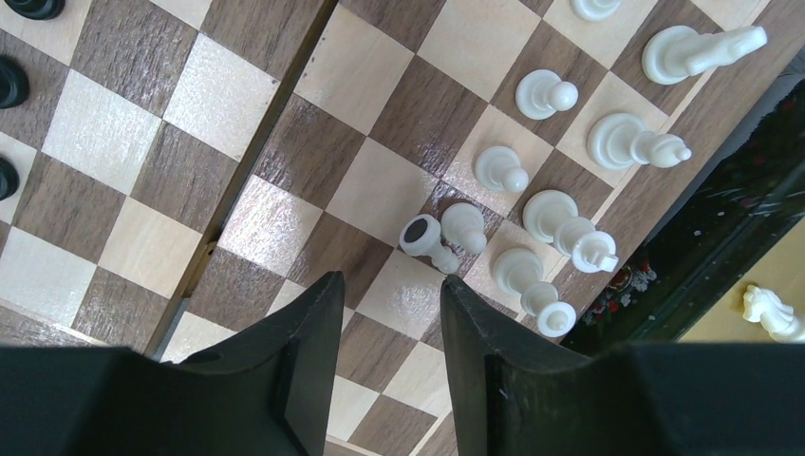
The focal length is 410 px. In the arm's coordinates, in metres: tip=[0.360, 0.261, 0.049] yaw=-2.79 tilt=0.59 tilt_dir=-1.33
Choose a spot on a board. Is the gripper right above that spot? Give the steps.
Board: pixel (123, 133)
Where the gripper would land: (387, 273)
Error right in the picture ≈ -0.087 m
Error up in the picture ≈ 0.052 m
Picture right, in the arm's axes = (cos(yaw), sin(yaw)) = (cos(-2.79), sin(-2.79)) = (-0.939, -0.344)
Picture up, in the arm's axes = (-sin(yaw), cos(yaw)) = (0.344, -0.939)
Move = error right · picture right + error up · picture up = -0.087 · (-0.939, -0.344) + 0.052 · (0.344, -0.939) = (0.100, -0.019) m
New position = tip + move = (0.360, 0.261) + (0.100, -0.019) = (0.460, 0.242) m
Length of the move = √(0.100² + (-0.019)²) = 0.102 m
Lined up (within 0.02 m)? 0.102 ≥ 0.02, so no
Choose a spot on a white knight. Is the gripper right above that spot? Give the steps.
White knight: pixel (773, 314)
Where the gripper would land: (387, 273)
Error right in the picture ≈ 0.184 m
Error up in the picture ≈ -0.032 m
Picture right, in the arm's axes = (cos(yaw), sin(yaw)) = (cos(-2.79), sin(-2.79)) = (-0.939, -0.344)
Picture up, in the arm's axes = (-sin(yaw), cos(yaw)) = (0.344, -0.939)
Move = error right · picture right + error up · picture up = 0.184 · (-0.939, -0.344) + (-0.032) · (0.344, -0.939) = (-0.184, -0.033) m
New position = tip + move = (0.360, 0.261) + (-0.184, -0.033) = (0.176, 0.228) m
Length of the move = √((-0.184)² + (-0.033)²) = 0.187 m
Lined up (within 0.02 m)? 0.187 ≥ 0.02, so no
